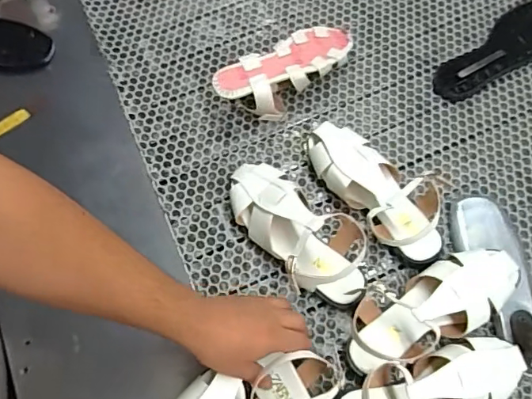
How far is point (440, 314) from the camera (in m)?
0.58
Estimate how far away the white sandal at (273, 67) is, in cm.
74.9
